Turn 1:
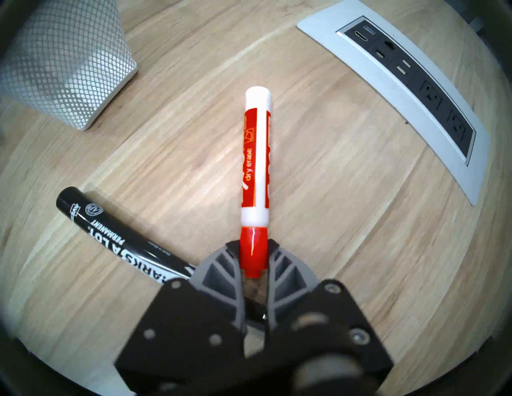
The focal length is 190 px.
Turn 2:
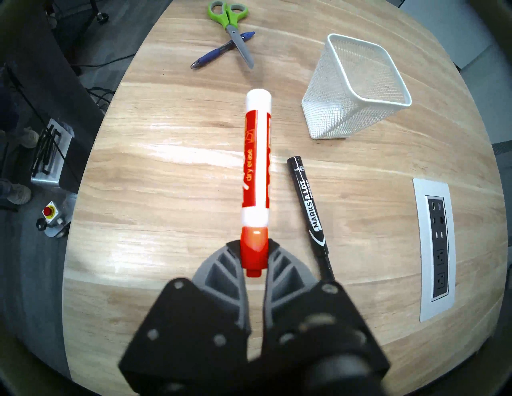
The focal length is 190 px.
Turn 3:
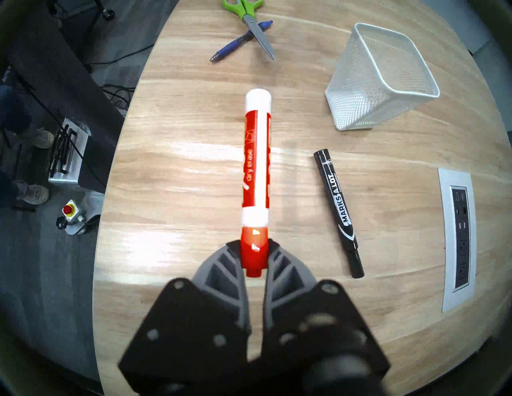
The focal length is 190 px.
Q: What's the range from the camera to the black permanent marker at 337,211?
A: roughly 0.230 m
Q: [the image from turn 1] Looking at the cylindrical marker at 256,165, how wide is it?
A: roughly 0.016 m
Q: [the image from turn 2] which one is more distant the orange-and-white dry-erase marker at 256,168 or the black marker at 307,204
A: the black marker
